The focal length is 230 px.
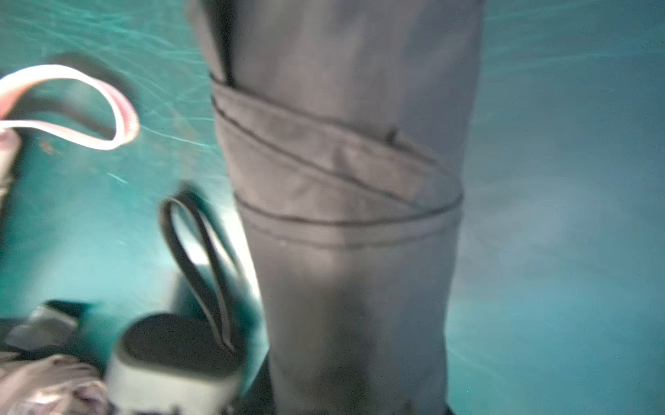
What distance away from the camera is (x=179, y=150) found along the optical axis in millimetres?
102

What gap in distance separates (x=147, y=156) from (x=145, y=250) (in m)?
0.045

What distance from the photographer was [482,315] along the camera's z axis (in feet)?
0.360

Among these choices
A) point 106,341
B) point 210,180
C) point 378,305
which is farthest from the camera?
point 106,341

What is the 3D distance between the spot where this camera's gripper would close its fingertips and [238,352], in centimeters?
4.9

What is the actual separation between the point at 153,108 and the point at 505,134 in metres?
0.144

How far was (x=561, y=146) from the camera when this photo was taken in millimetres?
89

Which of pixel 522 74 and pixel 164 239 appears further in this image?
pixel 164 239

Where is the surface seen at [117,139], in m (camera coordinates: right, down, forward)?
(-0.092, -0.024, 0.100)

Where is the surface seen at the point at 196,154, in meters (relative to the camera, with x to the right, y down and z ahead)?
(-0.059, -0.018, 0.102)

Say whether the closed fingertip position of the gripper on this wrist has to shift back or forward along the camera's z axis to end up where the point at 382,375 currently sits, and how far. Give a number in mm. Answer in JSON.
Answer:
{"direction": "back", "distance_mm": 42}

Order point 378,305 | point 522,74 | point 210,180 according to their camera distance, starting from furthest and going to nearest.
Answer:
point 210,180, point 522,74, point 378,305

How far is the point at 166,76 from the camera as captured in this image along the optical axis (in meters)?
0.095

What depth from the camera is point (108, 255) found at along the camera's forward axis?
12.0 centimetres

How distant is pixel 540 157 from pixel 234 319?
0.485 feet

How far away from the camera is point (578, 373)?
0.373ft

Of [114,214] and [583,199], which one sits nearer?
[583,199]

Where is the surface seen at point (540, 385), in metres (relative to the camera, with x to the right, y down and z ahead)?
(0.105, 0.088, 0.117)

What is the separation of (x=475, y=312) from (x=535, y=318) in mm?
27

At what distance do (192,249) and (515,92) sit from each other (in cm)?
15.1

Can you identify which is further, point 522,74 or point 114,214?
point 114,214

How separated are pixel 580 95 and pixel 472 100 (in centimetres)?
4.3

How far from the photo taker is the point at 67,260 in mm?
123

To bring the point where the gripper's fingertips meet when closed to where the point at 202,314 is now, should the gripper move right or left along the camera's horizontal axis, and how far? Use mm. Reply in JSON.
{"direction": "left", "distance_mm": 69}

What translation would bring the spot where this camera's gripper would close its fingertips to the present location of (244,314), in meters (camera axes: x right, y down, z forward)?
(-0.046, 0.006, 0.026)

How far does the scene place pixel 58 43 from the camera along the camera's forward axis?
0.095m

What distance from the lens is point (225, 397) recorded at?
0.328ft
